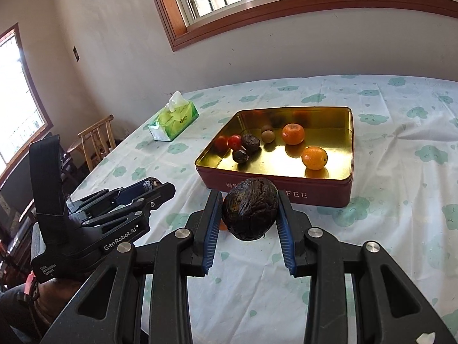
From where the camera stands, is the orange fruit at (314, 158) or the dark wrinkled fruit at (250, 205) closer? The dark wrinkled fruit.
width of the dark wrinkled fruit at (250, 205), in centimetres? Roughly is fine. 4 centimetres.
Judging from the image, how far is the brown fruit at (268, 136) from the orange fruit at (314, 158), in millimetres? 118 millimetres.
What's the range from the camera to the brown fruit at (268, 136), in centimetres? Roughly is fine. 37 centimetres.
